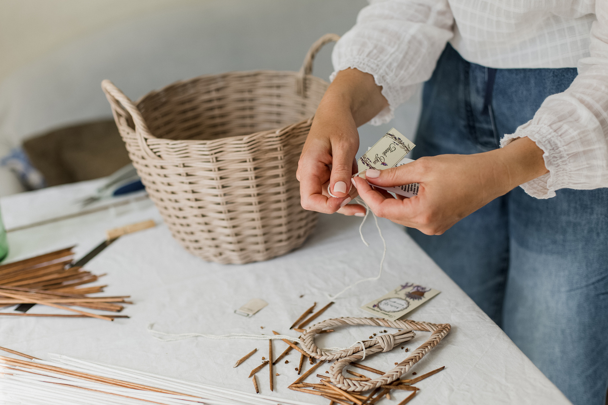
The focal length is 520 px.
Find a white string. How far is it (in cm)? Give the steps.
Location: (238, 336)
Edge pixels: (147, 329), (364, 345)
Size in the image = sqrt((364 - 147)**2 + (345 - 329)**2) = 218 px
Real size ~ 21.8 cm
Depth = focal length * real size / size in the image = 520 * 21.8 / 218 = 52.0 cm
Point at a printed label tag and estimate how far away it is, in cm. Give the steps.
Location: (400, 301)
Edge pixels: (363, 309), (440, 291)
Size in the image = sqrt((440 - 363)**2 + (309 - 291)**2) = 79 px
Real size ~ 8.1 cm
Depth = focal length * real size / size in the image = 520 * 8.1 / 79 = 53.3 cm
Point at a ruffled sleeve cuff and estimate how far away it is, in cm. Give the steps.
Location: (381, 82)
Edge pixels: (351, 60), (397, 106)
Size in the image = sqrt((397 - 351)**2 + (106 - 60)**2) = 65 px
Real size ~ 7.6 cm
Depth = focal length * real size / size in the image = 520 * 7.6 / 65 = 60.8 cm
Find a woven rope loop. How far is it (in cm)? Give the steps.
Location: (372, 348)
Edge pixels: (306, 352), (449, 331)
Size in the image = sqrt((449 - 306)**2 + (352 - 331)**2) = 145 px
Real size ~ 13.1 cm
Depth = focal length * real size / size in the image = 520 * 13.1 / 145 = 47.0 cm
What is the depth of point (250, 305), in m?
0.55
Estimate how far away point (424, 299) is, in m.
0.53
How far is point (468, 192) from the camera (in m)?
0.43
